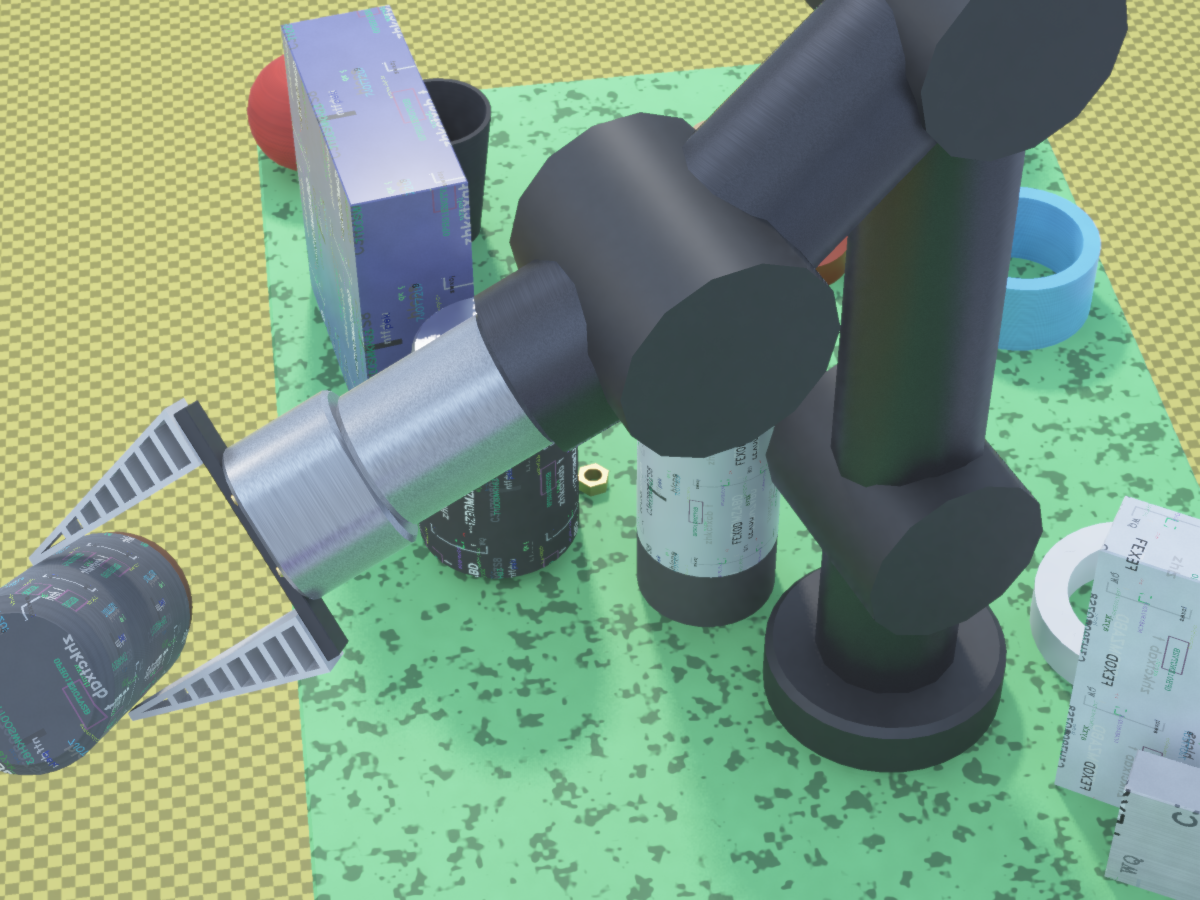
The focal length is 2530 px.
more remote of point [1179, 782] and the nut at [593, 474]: the nut at [593, 474]
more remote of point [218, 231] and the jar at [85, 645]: point [218, 231]
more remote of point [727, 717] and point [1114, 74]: point [1114, 74]
